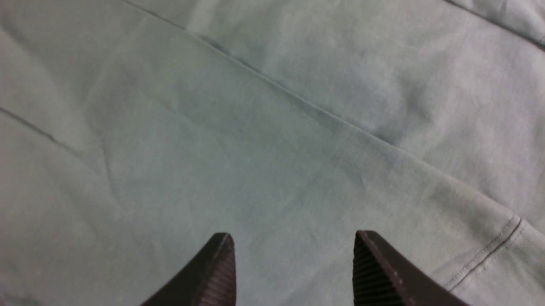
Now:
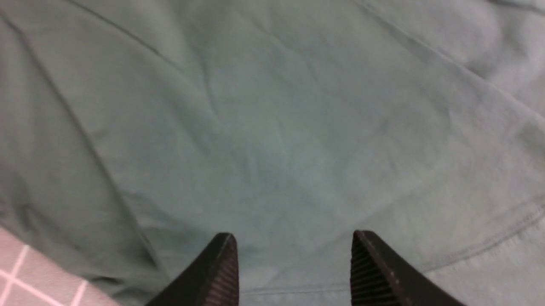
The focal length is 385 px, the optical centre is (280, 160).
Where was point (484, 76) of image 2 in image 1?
[393, 142]
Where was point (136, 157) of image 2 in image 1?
[28, 255]
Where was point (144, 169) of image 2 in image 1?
[38, 269]
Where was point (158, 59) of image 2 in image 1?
[55, 144]
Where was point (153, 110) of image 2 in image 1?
[48, 200]
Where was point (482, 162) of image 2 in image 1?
[401, 227]
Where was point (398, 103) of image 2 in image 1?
[312, 173]
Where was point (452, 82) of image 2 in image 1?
[362, 149]
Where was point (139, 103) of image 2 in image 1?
[32, 193]
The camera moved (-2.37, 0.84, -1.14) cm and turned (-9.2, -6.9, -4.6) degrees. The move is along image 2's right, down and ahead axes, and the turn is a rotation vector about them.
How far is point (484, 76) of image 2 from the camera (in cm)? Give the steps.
In image 1: (393, 142)
Lens distortion: small
Without the rotation = (393, 142) rotated by (9.2, 6.9, 4.6) degrees = (452, 89)
Shift in x = 452 - 484 = -32 px
Pixels from centre = 452 - 280 = 172 px
Depth = (focal length * move right - pixels from centre * move ahead) / shift = (385 * (-2.37) - 172 * (-1.14)) / (-32) = (-912.45 - (-196.08)) / (-32) = -716.37 / (-32) = 22.4 cm
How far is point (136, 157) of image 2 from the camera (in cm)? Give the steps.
In image 1: (28, 255)
Lens distortion: small
Without the rotation = (28, 255) rotated by (9.2, 6.9, 4.6) degrees = (90, 170)
Shift in x = 90 - 136 = -46 px
Pixels from centre = 90 - 280 = -190 px
Depth = (focal length * move right - pixels from centre * move ahead) / shift = (385 * (-2.37) - (-190) * (-1.14)) / (-46) = (-912.45 - 216.6) / (-46) = -1129.05 / (-46) = 24.5 cm
